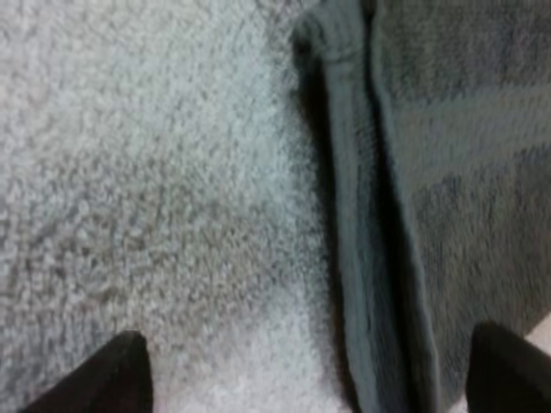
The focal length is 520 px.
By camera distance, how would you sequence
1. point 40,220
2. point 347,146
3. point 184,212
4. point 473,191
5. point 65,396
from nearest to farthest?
1. point 65,396
2. point 40,220
3. point 184,212
4. point 347,146
5. point 473,191

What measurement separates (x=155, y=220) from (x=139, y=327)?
0.02 m

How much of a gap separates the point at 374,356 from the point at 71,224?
0.264 ft

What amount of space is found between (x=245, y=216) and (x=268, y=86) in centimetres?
3.4

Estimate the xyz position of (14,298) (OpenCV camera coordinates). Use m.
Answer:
(-0.051, 0.016, 0.099)

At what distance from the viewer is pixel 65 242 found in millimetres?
104

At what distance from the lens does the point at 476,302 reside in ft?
0.58

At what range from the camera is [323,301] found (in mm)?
163

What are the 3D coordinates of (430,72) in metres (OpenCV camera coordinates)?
(0.043, -0.043, 0.159)

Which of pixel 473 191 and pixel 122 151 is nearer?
pixel 122 151

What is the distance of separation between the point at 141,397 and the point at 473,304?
12.1 centimetres

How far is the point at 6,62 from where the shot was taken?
0.09 meters

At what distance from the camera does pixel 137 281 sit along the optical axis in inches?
4.59

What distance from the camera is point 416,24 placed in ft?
0.52

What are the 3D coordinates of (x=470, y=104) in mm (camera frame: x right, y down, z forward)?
(62, -37, 177)

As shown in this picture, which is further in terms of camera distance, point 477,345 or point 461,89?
point 461,89

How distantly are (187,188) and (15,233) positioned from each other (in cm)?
3.8

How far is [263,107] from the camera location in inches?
5.33

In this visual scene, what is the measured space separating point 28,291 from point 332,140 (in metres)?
0.09

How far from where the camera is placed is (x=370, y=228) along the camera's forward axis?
0.489ft

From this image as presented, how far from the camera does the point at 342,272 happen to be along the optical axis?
15.7 cm

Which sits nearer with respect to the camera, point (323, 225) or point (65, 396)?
point (65, 396)

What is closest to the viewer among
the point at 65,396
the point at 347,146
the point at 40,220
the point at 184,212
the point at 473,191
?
the point at 65,396
